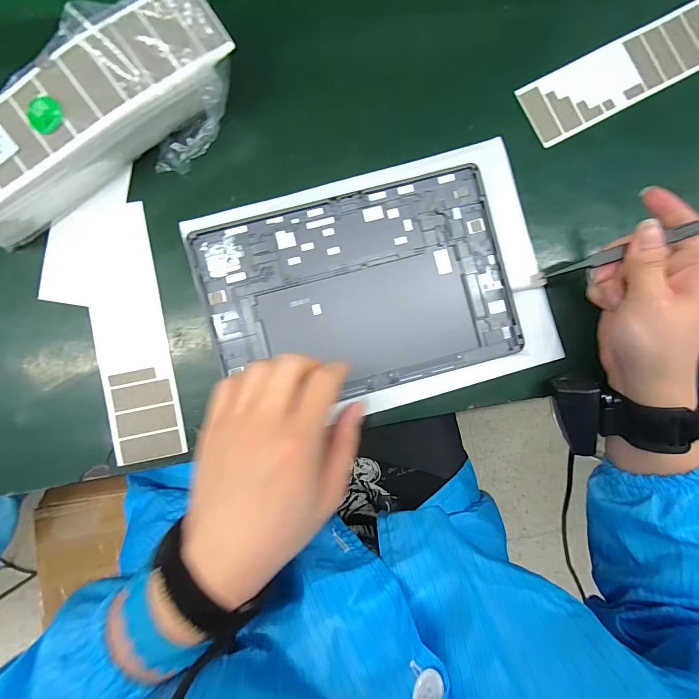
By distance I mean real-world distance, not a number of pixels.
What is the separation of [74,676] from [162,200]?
331mm

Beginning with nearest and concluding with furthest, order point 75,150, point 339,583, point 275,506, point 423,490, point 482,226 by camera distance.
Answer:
point 275,506
point 339,583
point 75,150
point 482,226
point 423,490

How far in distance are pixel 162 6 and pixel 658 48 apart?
0.423 meters

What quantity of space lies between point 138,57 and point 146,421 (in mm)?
306

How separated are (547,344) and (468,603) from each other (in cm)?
21.4

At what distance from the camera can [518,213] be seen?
12.32 inches

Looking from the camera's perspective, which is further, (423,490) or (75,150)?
(423,490)

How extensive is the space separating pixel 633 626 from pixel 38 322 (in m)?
0.539

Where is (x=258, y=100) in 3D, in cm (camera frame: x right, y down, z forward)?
(-8.1, -22.1, 31.5)

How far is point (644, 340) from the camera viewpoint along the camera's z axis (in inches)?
9.69

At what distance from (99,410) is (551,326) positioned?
1.291 feet

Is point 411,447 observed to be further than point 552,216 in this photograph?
Yes

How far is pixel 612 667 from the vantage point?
17.5 centimetres

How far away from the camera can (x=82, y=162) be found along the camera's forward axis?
263mm

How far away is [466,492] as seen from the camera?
428mm

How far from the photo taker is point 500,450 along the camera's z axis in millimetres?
1030

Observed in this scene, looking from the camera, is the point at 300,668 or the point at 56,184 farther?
the point at 56,184

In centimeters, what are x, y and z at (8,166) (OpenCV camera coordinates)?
(-23.6, -12.6, 24.6)

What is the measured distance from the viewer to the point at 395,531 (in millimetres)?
251

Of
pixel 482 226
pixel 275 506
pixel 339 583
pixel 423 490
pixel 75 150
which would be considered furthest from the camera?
pixel 423 490

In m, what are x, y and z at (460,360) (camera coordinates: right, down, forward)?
(0.096, 0.009, 0.306)

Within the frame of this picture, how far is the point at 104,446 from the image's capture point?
0.297 meters

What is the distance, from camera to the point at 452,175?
1.011 ft
